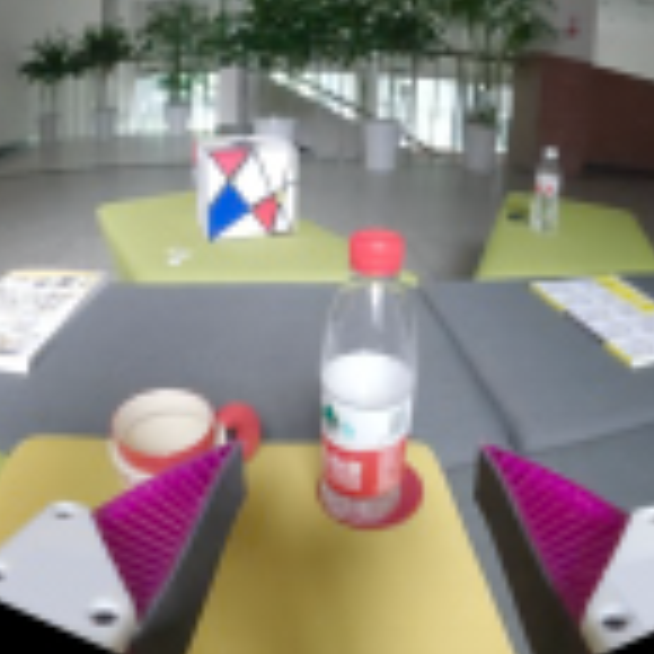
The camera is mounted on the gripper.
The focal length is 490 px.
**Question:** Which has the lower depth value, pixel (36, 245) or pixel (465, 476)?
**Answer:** pixel (465, 476)

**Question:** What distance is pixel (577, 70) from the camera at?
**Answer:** 376 centimeters

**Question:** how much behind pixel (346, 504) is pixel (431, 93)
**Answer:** 457 centimeters

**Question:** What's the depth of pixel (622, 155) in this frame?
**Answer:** 438 centimeters

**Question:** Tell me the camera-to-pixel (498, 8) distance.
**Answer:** 330 centimeters

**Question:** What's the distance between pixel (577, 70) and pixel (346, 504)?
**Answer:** 484 centimeters

